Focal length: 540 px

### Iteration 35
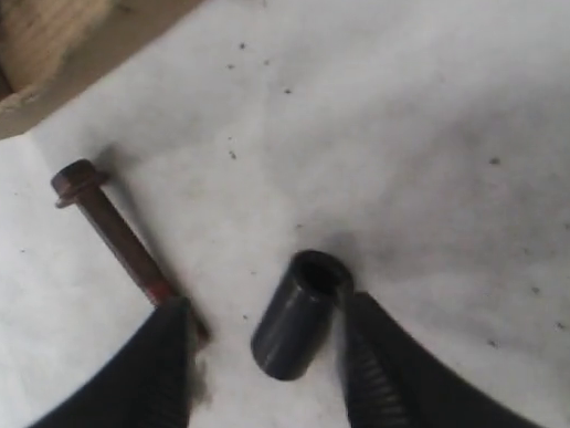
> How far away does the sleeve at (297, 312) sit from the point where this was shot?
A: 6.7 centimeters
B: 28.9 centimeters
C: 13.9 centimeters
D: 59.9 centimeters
C
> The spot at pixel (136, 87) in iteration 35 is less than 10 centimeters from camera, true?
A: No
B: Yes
A
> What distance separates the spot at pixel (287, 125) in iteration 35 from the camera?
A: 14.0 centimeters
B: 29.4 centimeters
A

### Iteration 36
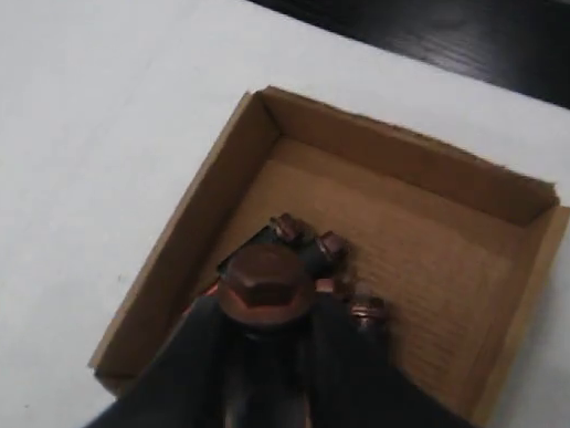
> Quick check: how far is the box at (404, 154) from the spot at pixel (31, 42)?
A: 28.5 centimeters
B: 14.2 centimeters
A
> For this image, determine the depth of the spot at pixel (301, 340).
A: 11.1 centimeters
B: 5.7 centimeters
A
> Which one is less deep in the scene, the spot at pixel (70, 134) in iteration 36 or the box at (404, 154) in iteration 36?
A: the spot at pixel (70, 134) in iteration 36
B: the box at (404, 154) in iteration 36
B
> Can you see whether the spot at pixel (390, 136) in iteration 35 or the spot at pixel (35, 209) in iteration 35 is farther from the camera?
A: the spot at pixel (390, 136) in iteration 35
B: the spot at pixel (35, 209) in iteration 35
B
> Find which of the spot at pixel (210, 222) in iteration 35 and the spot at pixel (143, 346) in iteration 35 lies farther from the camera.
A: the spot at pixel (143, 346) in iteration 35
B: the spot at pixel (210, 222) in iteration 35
B
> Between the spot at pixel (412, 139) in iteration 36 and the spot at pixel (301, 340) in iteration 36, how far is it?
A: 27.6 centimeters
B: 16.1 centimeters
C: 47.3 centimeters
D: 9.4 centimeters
B
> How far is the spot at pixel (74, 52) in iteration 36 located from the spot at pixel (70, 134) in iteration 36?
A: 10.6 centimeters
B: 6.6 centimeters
B
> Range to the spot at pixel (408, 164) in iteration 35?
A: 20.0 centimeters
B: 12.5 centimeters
B
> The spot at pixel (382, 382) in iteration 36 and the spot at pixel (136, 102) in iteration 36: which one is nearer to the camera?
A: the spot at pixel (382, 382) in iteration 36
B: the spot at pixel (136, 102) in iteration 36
A
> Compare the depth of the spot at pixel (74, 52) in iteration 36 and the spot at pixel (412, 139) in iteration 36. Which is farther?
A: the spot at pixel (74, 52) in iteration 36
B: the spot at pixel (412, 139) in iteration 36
A
